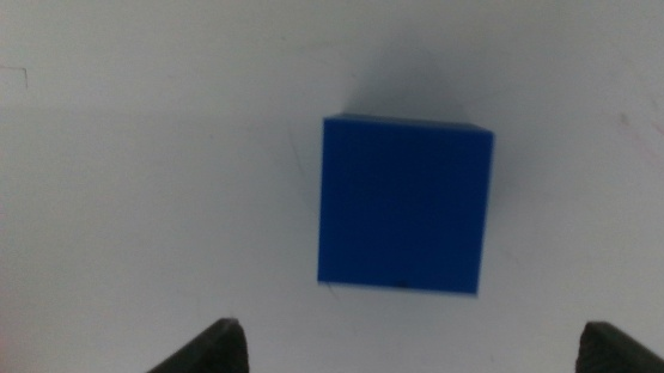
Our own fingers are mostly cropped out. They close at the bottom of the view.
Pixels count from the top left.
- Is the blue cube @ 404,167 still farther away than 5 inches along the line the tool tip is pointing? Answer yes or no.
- no
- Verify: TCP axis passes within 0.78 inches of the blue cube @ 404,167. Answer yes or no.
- no
